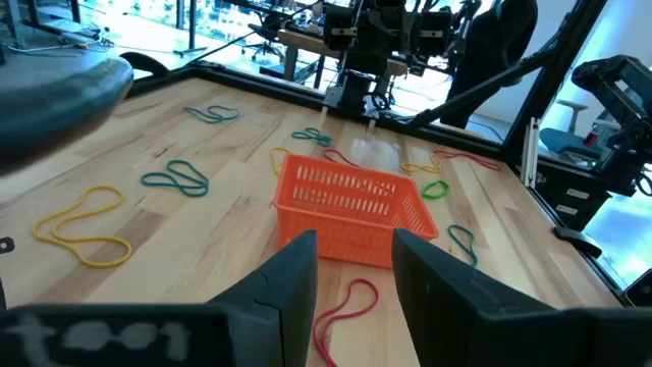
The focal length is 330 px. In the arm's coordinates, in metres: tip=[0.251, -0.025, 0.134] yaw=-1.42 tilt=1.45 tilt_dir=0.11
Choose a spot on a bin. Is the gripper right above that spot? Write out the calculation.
Bin: at (351, 208)
Going straight down, the gripper lands: below the picture
Gap right in the picture ≈ 0.053 m
Gap up in the picture ≈ 0.256 m
Picture right, in the arm's axes = (cos(yaw), sin(yaw)) = (cos(-1.42), sin(-1.42)) = (0.150, -0.989)
Picture up, in the arm's axes = (-sin(yaw), cos(yaw)) = (0.989, 0.150)
Move = gap right · picture right + gap up · picture up = 0.053 · (0.150, -0.989) + 0.256 · (0.989, 0.150) = (0.261, -0.014) m
Goal = tip + move = (0.251, -0.025) + (0.261, -0.014) = (0.512, -0.039) m
Length of the move = √(0.261² + (-0.014)²) = 0.261 m
Lined up (within 0.02 m)? 0.261 ≥ 0.02, so no
